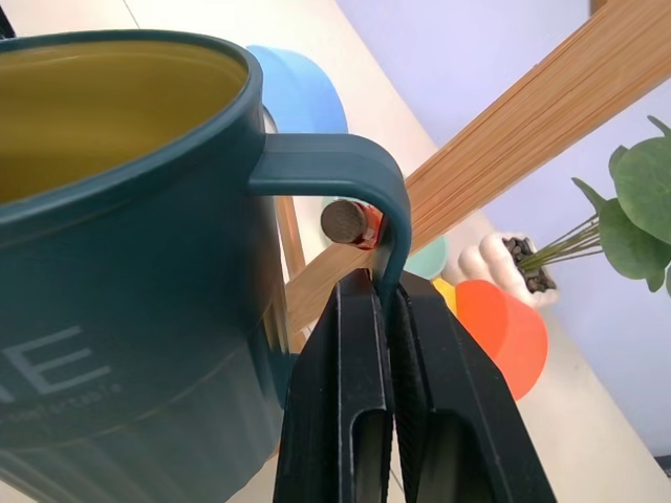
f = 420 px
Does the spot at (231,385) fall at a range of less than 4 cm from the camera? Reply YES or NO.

NO.

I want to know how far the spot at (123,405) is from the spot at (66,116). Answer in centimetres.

It comes to 7.6 cm.

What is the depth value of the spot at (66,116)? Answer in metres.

About 0.106 m.

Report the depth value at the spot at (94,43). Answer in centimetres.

I'd estimate 10.0 cm.

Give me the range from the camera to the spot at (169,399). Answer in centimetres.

Estimated at 7.9 cm.

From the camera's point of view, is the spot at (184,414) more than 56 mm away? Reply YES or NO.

YES.

